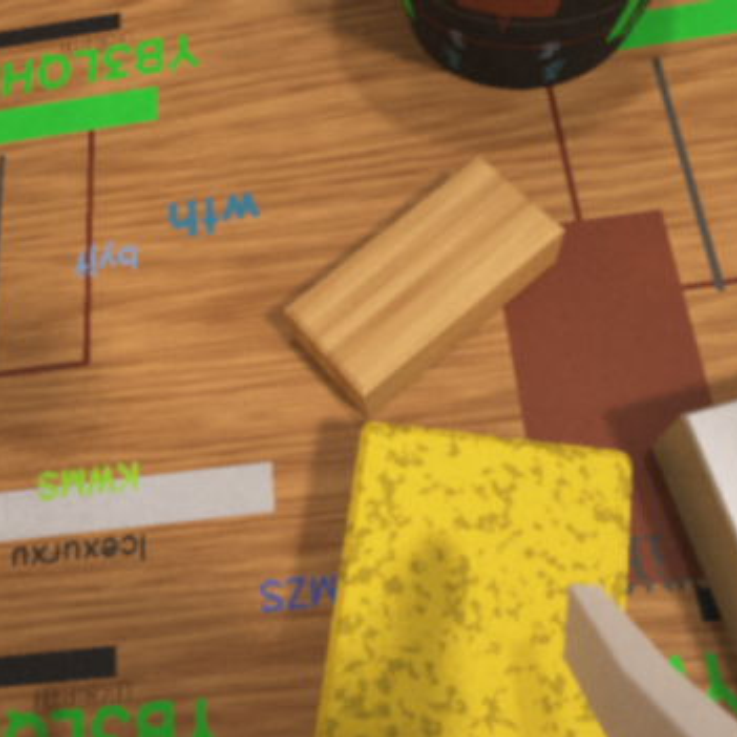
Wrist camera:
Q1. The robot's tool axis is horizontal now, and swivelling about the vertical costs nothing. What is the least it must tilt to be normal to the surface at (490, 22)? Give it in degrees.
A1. 13°.

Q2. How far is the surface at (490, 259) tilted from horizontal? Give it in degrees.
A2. 0°.

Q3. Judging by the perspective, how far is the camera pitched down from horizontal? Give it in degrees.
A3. 69°.

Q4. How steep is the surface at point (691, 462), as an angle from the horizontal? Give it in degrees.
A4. 89°.

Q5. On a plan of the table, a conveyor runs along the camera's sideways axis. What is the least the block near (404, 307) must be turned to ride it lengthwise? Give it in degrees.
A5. 40°.

